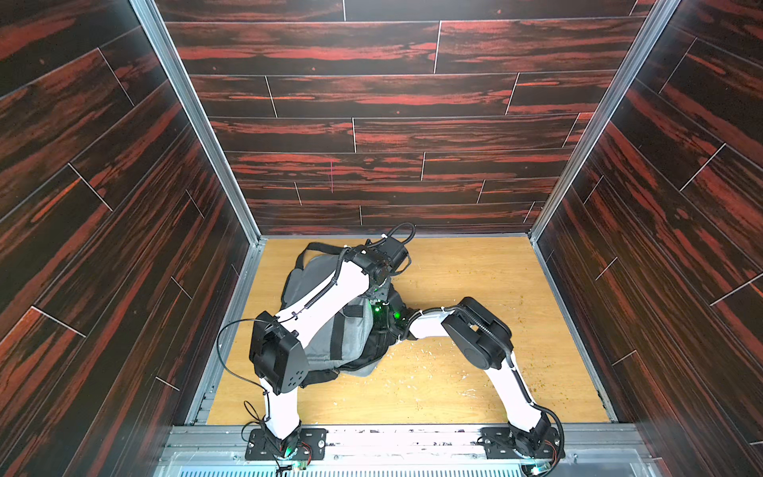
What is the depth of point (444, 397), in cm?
83.4
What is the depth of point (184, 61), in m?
0.772
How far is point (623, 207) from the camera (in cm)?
79.8
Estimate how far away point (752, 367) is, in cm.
52.7
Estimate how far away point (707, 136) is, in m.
0.589
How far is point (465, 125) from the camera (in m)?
0.884
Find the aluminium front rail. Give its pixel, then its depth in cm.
(406, 451), 73.9 cm
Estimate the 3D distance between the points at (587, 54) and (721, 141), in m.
0.380
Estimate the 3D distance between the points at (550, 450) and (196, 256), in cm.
110.6
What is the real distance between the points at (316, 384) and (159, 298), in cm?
46.7
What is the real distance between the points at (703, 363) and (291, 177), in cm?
118.0
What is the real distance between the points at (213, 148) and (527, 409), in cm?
112.8
